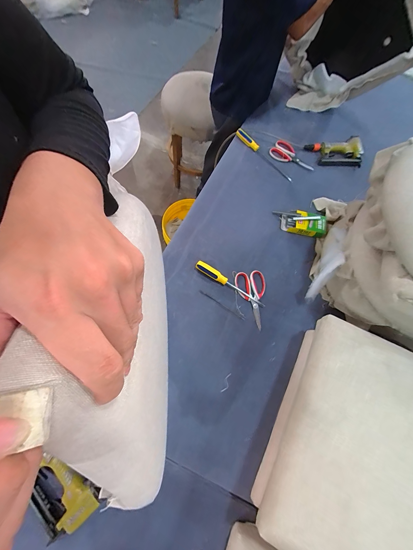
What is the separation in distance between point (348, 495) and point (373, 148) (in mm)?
1210

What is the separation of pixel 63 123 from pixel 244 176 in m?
0.765

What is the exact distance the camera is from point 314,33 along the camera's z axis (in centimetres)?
80.1

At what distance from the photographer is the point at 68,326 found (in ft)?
0.391

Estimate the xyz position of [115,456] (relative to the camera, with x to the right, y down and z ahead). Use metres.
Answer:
(-0.085, 0.169, 0.205)

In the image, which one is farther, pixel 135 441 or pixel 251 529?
pixel 251 529

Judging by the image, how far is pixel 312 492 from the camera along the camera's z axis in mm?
401

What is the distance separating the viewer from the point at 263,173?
90.6 cm

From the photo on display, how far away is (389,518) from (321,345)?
29.7 cm

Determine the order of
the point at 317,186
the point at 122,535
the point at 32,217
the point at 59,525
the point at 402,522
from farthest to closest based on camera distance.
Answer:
1. the point at 317,186
2. the point at 122,535
3. the point at 59,525
4. the point at 402,522
5. the point at 32,217

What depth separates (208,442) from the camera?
58.1 cm

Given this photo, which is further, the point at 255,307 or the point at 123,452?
the point at 255,307

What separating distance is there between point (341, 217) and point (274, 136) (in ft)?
1.497

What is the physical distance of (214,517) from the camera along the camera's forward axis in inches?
20.75

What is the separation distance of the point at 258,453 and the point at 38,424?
2.093 feet

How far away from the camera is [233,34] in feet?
2.461

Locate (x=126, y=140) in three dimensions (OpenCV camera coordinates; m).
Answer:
(-0.140, -0.236, 0.385)

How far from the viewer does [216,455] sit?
0.572 m

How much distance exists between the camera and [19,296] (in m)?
0.119

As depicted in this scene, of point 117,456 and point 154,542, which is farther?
point 154,542

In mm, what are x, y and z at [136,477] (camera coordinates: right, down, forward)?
(-85, 247, 269)

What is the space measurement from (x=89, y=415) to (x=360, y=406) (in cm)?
52.5

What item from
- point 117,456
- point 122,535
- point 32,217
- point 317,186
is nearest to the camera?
point 32,217
